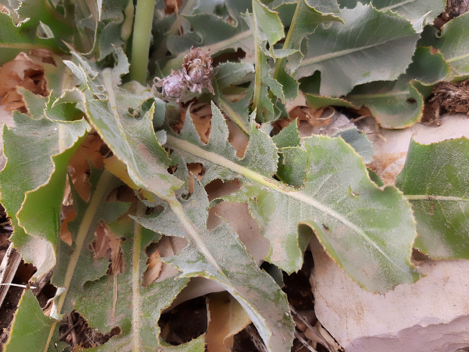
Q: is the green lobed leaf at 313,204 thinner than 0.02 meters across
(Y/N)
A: N
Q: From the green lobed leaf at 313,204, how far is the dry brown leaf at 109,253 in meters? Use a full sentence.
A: The distance from the green lobed leaf at 313,204 to the dry brown leaf at 109,253 is 0.110 meters.
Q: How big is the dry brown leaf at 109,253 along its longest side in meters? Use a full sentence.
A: Physically, the dry brown leaf at 109,253 is about 0.049 meters in length.
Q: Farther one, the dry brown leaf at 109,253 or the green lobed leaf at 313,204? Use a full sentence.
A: In terms of distance to the camera, between the dry brown leaf at 109,253 and the green lobed leaf at 313,204 the larger belongs to the dry brown leaf.
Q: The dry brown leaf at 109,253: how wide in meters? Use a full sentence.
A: The width across the dry brown leaf at 109,253 works out to 0.014 meters.
